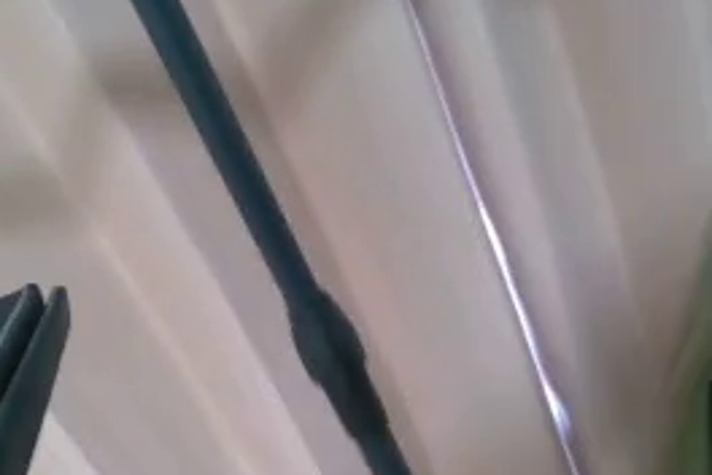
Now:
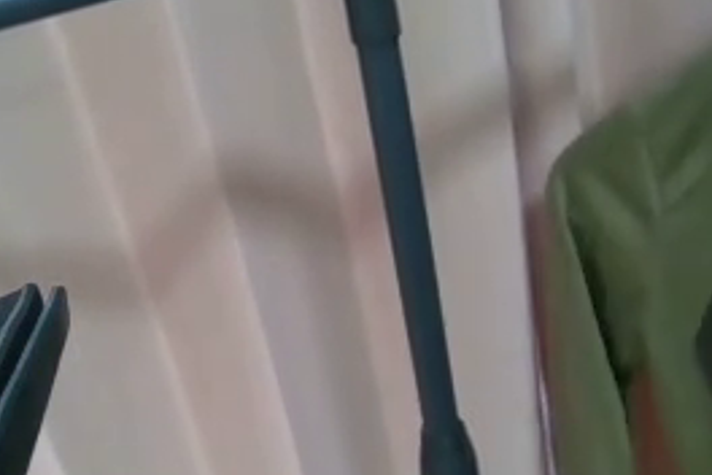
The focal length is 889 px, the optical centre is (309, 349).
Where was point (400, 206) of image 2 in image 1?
[182, 80]
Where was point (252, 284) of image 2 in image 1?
[167, 176]
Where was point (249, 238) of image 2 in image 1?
[153, 130]
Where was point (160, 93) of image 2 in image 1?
out of view
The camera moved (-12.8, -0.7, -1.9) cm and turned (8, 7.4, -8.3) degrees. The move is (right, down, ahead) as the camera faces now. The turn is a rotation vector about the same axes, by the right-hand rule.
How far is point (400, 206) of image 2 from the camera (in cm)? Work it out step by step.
In image 1: (182, 80)
Lens distortion: small
Corrected for the turn = (182, 80) rotated by (-8, -7.4, 8.3) degrees = (100, 182)
Parallax in x = 100 - 400 = -300 px
Pixels from centre = 100 - 309 = -209 px
Depth = (focal length · move right - pixels from centre · move ahead) / parallax = (889 · (-12.8) - (-209) · (-1.9)) / (-300) = (-11379.2 - 397.1) / (-300) = -11776.3 / (-300) = 39.3 cm
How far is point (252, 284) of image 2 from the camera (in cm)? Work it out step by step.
In image 1: (167, 176)
Lens distortion: small
Corrected for the turn = (167, 176) rotated by (-8, -7.4, 8.3) degrees = (68, 272)
Parallax in x = 68 - 252 = -184 px
Pixels from centre = 68 - 309 = -241 px
Depth = (focal length · move right - pixels from centre · move ahead) / parallax = (889 · (-12.8) - (-241) · (-1.9)) / (-184) = (-11379.2 - 457.9) / (-184) = -11837.1 / (-184) = 64.3 cm
